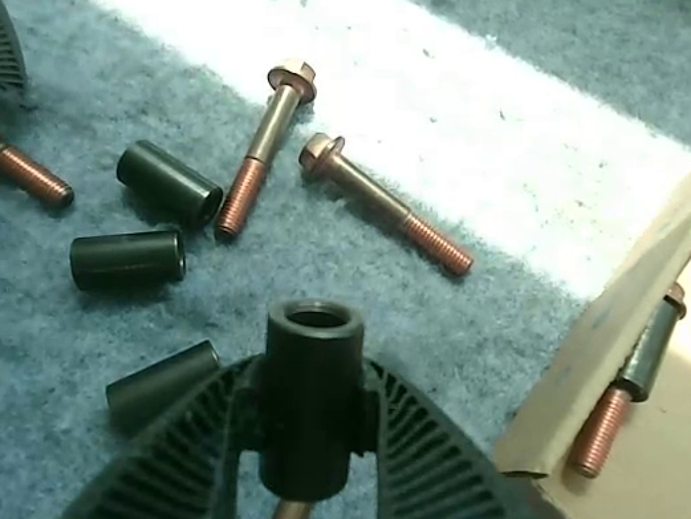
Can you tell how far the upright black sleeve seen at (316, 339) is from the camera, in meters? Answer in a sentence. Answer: The upright black sleeve seen at (316, 339) appears at a camera distance of 0.112 meters.
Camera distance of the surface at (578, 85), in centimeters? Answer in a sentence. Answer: The distance between the lens and the surface at (578, 85) is 26.3 centimeters.
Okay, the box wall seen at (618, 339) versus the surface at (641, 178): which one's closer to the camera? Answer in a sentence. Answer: Of the surface at (641, 178) and the box wall seen at (618, 339), the one nearer the lens is the box wall seen at (618, 339).
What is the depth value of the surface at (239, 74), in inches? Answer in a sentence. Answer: The surface at (239, 74) sits 9.6 inches from the camera.
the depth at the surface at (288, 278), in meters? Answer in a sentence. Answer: The camera is separated from the surface at (288, 278) by 0.214 meters.
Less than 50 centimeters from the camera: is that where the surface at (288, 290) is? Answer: Yes.
